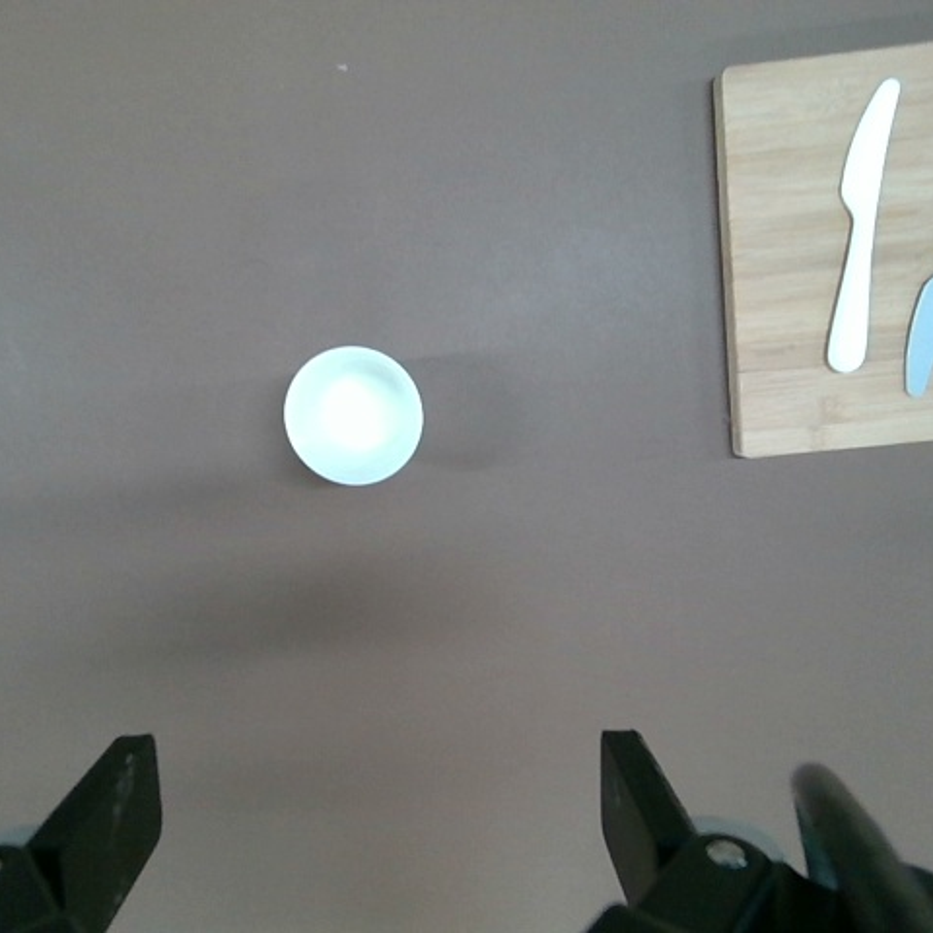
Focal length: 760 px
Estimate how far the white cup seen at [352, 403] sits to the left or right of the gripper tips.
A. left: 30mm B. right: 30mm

A. left: 30mm

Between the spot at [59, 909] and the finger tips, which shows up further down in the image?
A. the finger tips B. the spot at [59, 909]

B. the spot at [59, 909]

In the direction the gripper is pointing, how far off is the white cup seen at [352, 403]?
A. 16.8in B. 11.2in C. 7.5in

B. 11.2in

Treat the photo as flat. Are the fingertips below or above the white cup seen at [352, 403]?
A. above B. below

B. below

